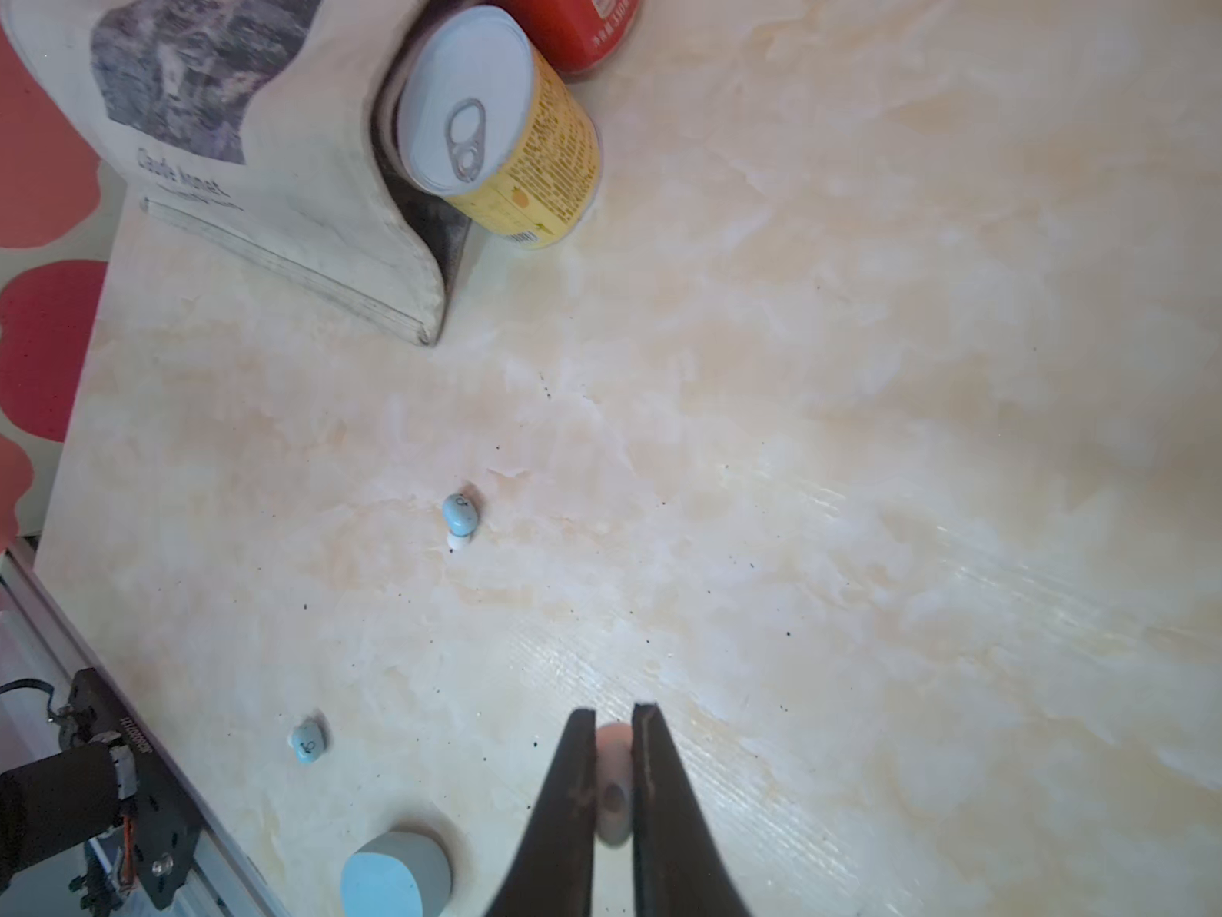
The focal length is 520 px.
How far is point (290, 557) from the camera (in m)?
0.346
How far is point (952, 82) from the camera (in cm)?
20.0
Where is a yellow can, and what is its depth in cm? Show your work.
Pixel: (494, 132)
Opposite edges: (425, 191), (563, 83)
Span in the image = sqrt((563 - 425)^2 + (191 - 83)^2) = 175 px
Physical span ≈ 7.3 cm
Distance = focal length * physical span / span in the image = 520 * 7.3 / 175 = 21.7 cm
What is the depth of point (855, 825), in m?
0.195
